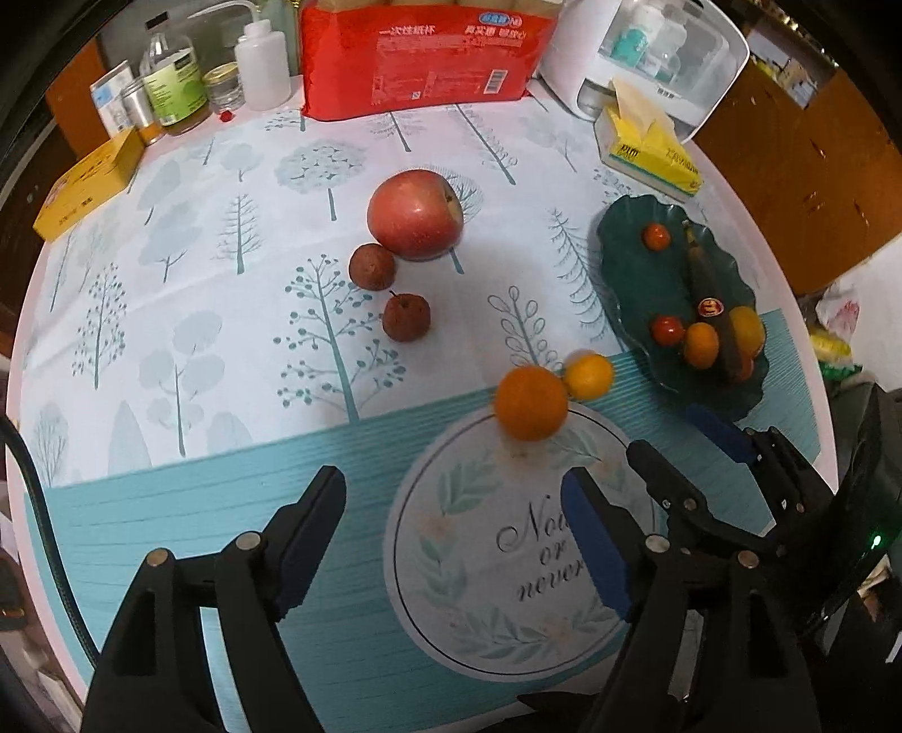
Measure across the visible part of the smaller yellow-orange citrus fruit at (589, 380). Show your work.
Physical size ~ 3.2 cm
Edges: (583, 353), (594, 400)
Apparent size = sqrt((594 - 583)**2 + (400 - 353)**2) = 48 px
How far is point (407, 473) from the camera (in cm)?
20.3
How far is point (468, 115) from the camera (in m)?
0.31
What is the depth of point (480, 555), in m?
0.20
